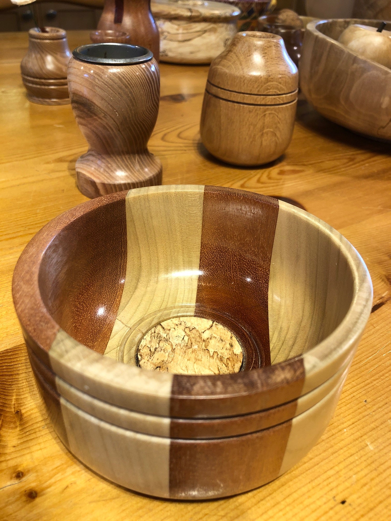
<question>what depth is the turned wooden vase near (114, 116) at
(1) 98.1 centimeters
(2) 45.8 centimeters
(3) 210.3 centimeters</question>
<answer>2</answer>
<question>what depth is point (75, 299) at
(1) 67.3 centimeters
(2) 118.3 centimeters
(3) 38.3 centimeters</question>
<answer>3</answer>
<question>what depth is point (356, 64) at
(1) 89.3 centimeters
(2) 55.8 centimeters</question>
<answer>2</answer>
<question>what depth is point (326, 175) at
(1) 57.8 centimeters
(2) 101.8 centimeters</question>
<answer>1</answer>
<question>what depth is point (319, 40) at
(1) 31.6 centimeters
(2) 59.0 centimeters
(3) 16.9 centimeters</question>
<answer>2</answer>
